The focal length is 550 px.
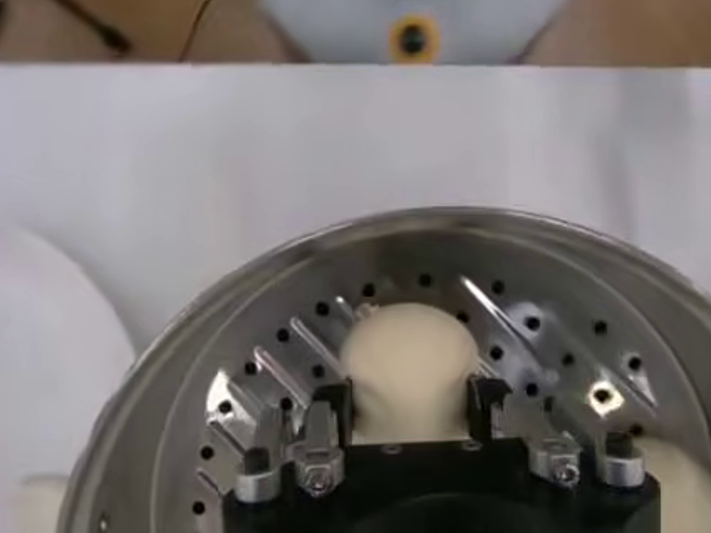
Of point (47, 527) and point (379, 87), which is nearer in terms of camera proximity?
point (47, 527)

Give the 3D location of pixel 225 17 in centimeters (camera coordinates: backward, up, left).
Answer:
(-124.3, 55.5, 28.8)

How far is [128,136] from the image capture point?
0.41 metres

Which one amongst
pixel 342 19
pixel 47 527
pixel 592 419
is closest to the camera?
pixel 47 527

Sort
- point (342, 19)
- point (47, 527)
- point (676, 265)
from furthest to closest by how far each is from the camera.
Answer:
point (342, 19) > point (676, 265) > point (47, 527)

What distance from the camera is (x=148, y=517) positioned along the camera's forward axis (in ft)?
0.85

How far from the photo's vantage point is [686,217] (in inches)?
15.83

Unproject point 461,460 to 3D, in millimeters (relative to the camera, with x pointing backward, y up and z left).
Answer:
(-152, -54, -30)

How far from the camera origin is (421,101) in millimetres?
409

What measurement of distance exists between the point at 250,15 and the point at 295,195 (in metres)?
0.99

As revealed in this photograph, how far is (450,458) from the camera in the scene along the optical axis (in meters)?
0.15

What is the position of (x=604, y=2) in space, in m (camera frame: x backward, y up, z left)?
(-1.131, 0.556, -0.525)

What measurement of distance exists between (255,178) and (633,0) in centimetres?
109.1

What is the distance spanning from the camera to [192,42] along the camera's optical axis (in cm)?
124.7

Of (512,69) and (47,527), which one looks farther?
(512,69)

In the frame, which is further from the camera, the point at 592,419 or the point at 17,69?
the point at 17,69

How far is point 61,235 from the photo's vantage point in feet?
1.38

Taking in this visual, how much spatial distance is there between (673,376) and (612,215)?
0.17m

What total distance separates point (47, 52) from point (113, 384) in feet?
3.86

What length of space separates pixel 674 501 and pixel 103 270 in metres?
0.39

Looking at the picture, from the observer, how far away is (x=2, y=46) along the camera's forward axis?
1.30 m

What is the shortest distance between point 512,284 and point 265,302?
0.12 metres

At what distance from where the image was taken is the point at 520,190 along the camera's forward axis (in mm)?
408
